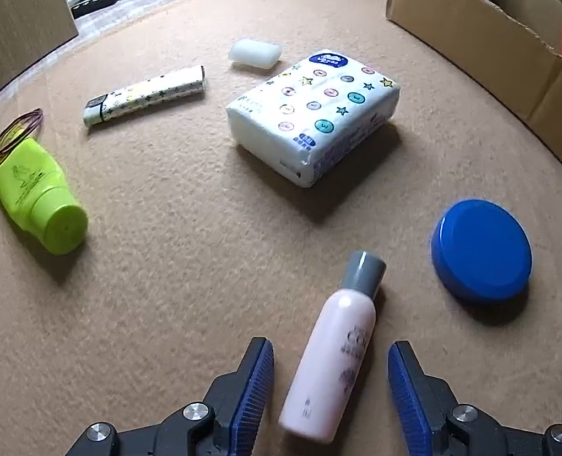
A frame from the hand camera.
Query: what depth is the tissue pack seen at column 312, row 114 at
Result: roughly 14.4 centimetres
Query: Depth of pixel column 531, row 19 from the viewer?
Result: roughly 23.3 centimetres
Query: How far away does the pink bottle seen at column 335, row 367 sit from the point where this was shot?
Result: roughly 10.4 centimetres
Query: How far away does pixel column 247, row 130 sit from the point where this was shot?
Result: roughly 15.0 centimetres
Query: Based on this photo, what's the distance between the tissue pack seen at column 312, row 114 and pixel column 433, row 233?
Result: roughly 7.6 centimetres
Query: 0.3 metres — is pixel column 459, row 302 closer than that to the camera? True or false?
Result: true
